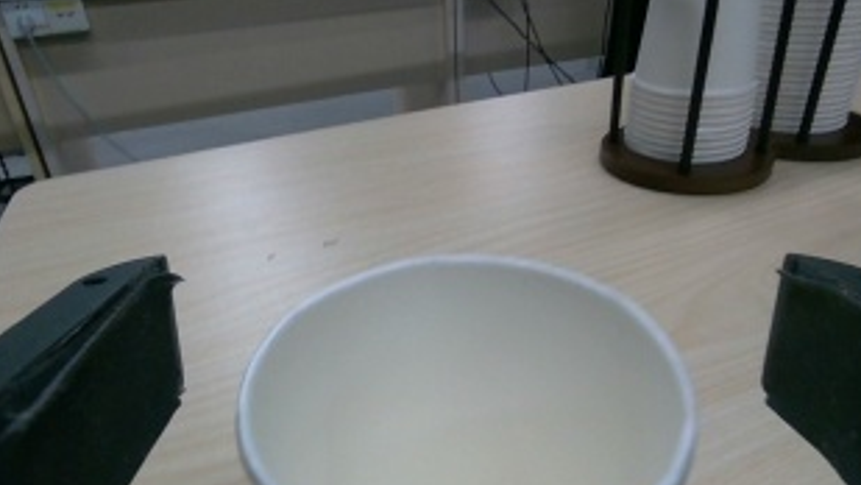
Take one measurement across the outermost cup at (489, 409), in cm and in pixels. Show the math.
Real size ≈ 7.4 cm
Edge pixels: (241, 409), (692, 409)
Size in the image = 692 − 241 = 451 px
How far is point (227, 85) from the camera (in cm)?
161.1
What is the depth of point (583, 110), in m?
0.518
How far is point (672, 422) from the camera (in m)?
0.102
